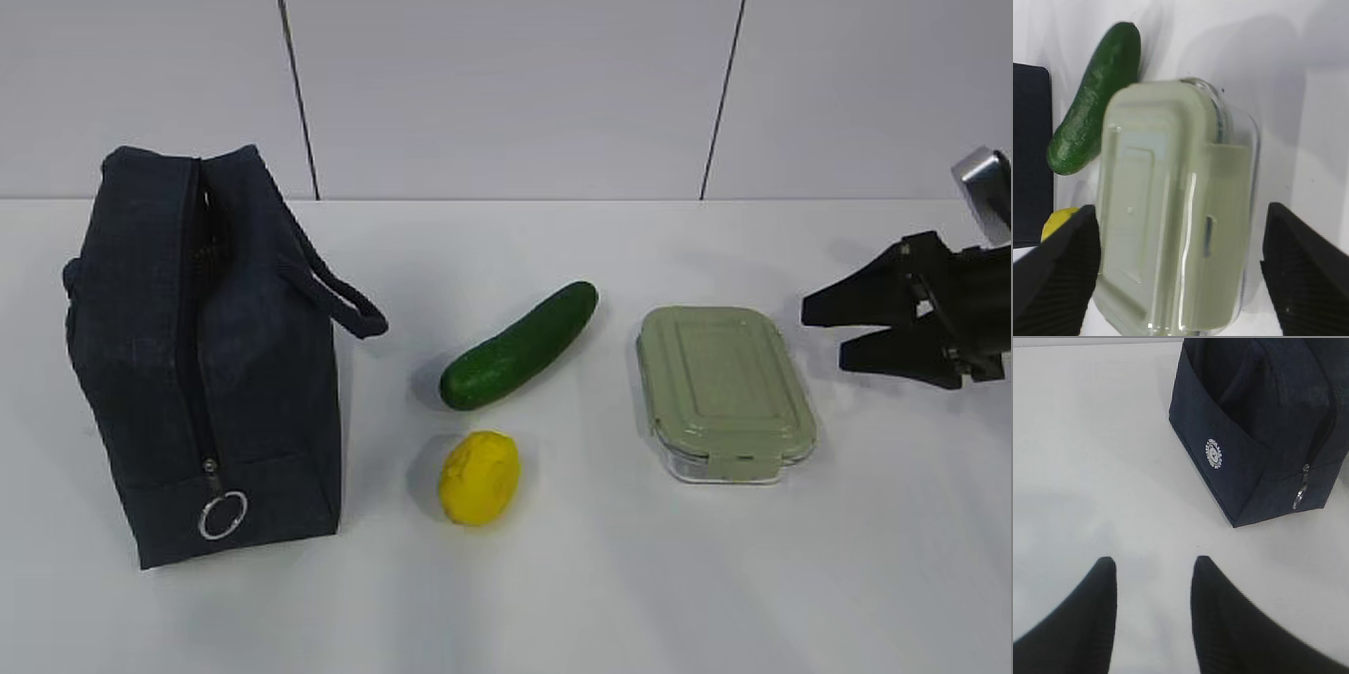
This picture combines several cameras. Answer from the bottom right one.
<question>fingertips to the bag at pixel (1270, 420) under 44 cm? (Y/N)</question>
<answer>Y</answer>
